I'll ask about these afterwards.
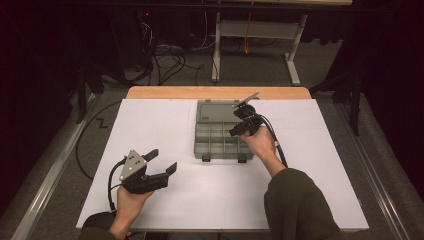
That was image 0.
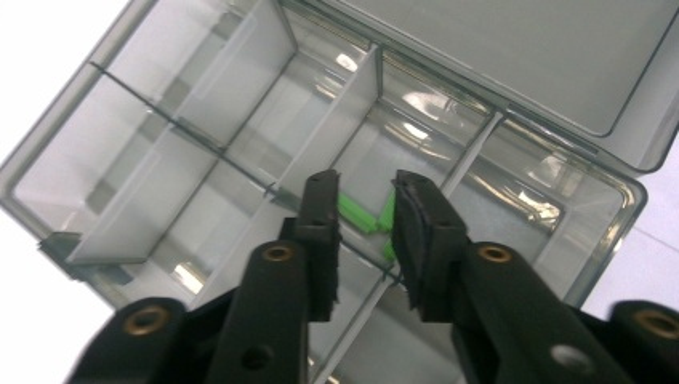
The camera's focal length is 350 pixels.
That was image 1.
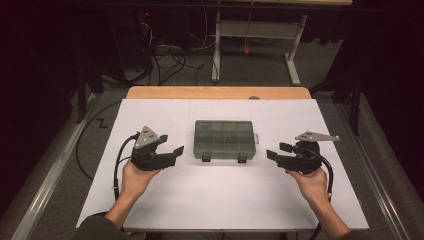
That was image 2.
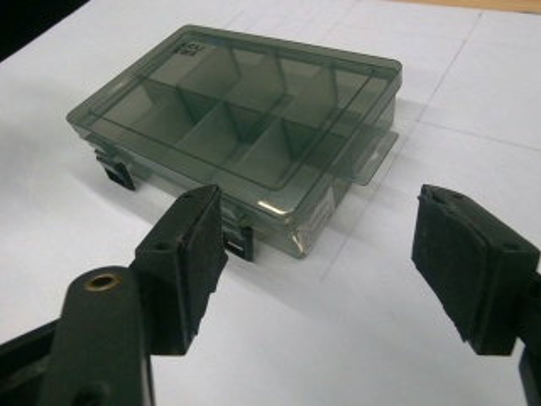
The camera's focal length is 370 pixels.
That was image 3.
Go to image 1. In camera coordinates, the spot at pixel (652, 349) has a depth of 2.0 inches.
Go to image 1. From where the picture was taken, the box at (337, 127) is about 5.3 inches away.
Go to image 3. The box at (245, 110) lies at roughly 9.5 inches from the camera.
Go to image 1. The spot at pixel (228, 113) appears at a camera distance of 6.1 inches.
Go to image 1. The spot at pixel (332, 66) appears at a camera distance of 6.6 inches.
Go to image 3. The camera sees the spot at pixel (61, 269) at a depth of 9.9 inches.
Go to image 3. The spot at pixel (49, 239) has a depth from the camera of 10.7 inches.
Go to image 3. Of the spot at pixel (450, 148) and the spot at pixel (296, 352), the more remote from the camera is the spot at pixel (450, 148).
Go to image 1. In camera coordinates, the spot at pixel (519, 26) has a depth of 6.3 inches.
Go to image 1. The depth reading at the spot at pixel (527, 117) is 4.3 inches.
